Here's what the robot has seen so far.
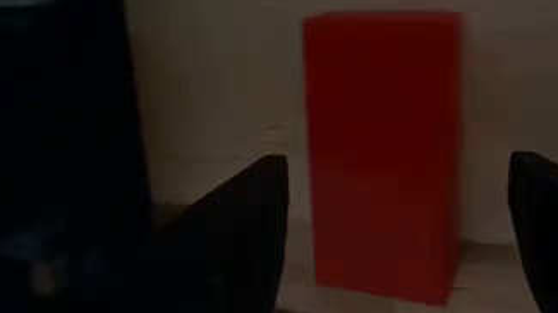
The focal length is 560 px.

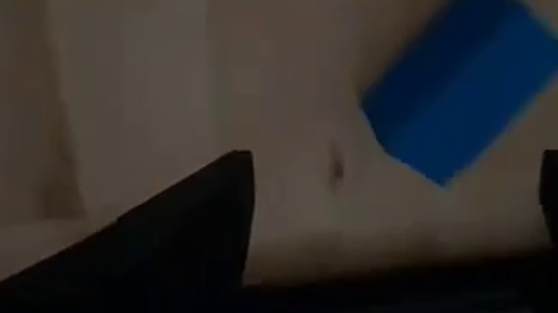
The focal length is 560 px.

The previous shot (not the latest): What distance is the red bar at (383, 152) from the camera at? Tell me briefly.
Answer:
The distance from the camera to the red bar at (383, 152) is 115 mm.
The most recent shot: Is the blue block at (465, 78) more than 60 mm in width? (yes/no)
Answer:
no
